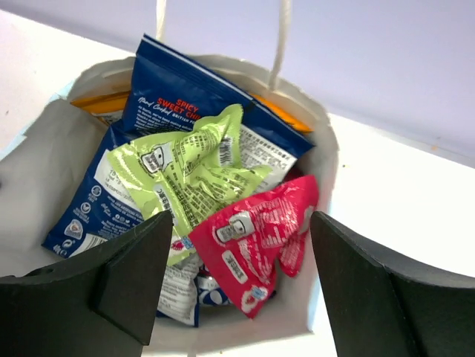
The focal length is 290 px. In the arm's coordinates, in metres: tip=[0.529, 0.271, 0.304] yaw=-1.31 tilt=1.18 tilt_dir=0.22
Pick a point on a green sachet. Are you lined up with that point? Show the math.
Green sachet: pixel (186, 174)
Going straight down, the gripper lands at: (233, 233)
Error right in the image ≈ -0.033 m
Error up in the image ≈ 0.036 m
Image right, in the arm's axes = (cos(yaw), sin(yaw)) = (cos(-1.31), sin(-1.31)) = (0.258, -0.966)
Image up, in the arm's axes = (-sin(yaw), cos(yaw)) = (0.966, 0.258)
Move = error right × image right + error up × image up = -0.033 × (0.258, -0.966) + 0.036 × (0.966, 0.258) = (0.026, 0.041) m
New position = tip + move = (0.529, 0.271) + (0.026, 0.041) = (0.555, 0.312) m
Distance to move = √(0.026² + 0.041²) = 0.049 m
Lined up (within 0.02 m)? 0.049 ≥ 0.02, so no
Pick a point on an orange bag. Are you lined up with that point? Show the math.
Orange bag: pixel (96, 104)
Going straight down, the gripper lands at: (233, 233)
Error right in the image ≈ -0.095 m
Error up in the image ≈ 0.081 m
Image right, in the arm's axes = (cos(yaw), sin(yaw)) = (cos(-1.31), sin(-1.31)) = (0.258, -0.966)
Image up, in the arm's axes = (-sin(yaw), cos(yaw)) = (0.966, 0.258)
Move = error right × image right + error up × image up = -0.095 × (0.258, -0.966) + 0.081 × (0.966, 0.258) = (0.054, 0.113) m
New position = tip + move = (0.529, 0.271) + (0.054, 0.113) = (0.583, 0.384) m
Distance to move = √(0.054² + 0.113²) = 0.125 m
Lined up (within 0.02 m)? 0.125 ≥ 0.02, so no
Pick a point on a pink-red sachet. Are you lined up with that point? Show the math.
Pink-red sachet: pixel (256, 238)
Going straight down, the gripper lands at: (233, 233)
Error right in the image ≈ 0.017 m
Error up in the image ≈ -0.002 m
Image right, in the arm's axes = (cos(yaw), sin(yaw)) = (cos(-1.31), sin(-1.31)) = (0.258, -0.966)
Image up, in the arm's axes = (-sin(yaw), cos(yaw)) = (0.966, 0.258)
Move = error right × image right + error up × image up = 0.017 × (0.258, -0.966) + (-0.002) × (0.966, 0.258) = (0.002, -0.017) m
New position = tip + move = (0.529, 0.271) + (0.002, -0.017) = (0.531, 0.254) m
Distance to move = √(0.002² + (-0.017)²) = 0.017 m
Lined up (within 0.02 m)? 0.017 < 0.02, so yes
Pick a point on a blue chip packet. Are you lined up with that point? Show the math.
Blue chip packet: pixel (174, 86)
Going straight down, the gripper lands at: (233, 233)
Error right in the image ≈ -0.041 m
Error up in the image ≈ 0.087 m
Image right, in the arm's axes = (cos(yaw), sin(yaw)) = (cos(-1.31), sin(-1.31)) = (0.258, -0.966)
Image up, in the arm's axes = (-sin(yaw), cos(yaw)) = (0.966, 0.258)
Move = error right × image right + error up × image up = -0.041 × (0.258, -0.966) + 0.087 × (0.966, 0.258) = (0.073, 0.062) m
New position = tip + move = (0.529, 0.271) + (0.073, 0.062) = (0.602, 0.333) m
Distance to move = √(0.073² + 0.062²) = 0.096 m
Lined up (within 0.02 m)? 0.096 ≥ 0.02, so no
